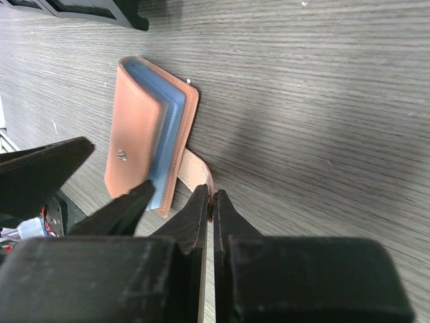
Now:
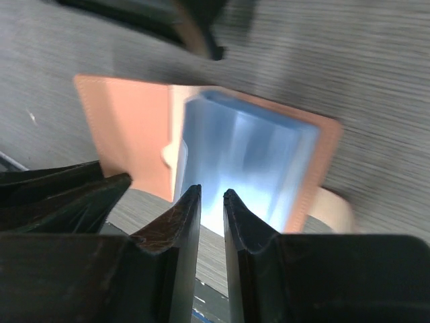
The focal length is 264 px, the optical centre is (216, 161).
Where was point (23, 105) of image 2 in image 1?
[50, 117]
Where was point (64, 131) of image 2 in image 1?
[72, 135]
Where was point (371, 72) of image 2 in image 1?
[263, 30]
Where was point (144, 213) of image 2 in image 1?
hidden
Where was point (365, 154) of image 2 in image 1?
[272, 112]
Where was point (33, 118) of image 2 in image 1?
[55, 126]
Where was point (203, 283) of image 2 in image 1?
hidden
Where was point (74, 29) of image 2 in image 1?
[81, 44]
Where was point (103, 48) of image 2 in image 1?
[97, 55]
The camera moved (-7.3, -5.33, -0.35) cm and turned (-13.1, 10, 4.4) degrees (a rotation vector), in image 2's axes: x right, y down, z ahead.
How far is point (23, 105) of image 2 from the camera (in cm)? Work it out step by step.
In image 1: (50, 117)
Lens distortion: small
With the camera's turn undone = (50, 117) rotated by (13.1, -10, -4.4) degrees = (-45, 58)
Parallax in x = -45 - 23 = -68 px
Pixels from centre = -45 - 216 = -261 px
Depth = (focal length * move right - pixels from centre * move ahead) / parallax = (264 * (-7.3) - (-261) * (-0.35)) / (-68) = (-1927.2 - 91.35) / (-68) = -2018.55 / (-68) = 29.7 cm
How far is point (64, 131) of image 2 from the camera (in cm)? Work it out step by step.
In image 1: (72, 135)
Lens distortion: small
With the camera's turn undone = (72, 135) rotated by (13.1, -10, -4.4) degrees = (-9, 79)
Parallax in x = -9 - 64 = -73 px
Pixels from centre = -9 - 216 = -225 px
Depth = (focal length * move right - pixels from centre * move ahead) / parallax = (264 * (-7.3) - (-225) * (-0.35)) / (-73) = (-1927.2 - 78.75) / (-73) = -2005.95 / (-73) = 27.5 cm
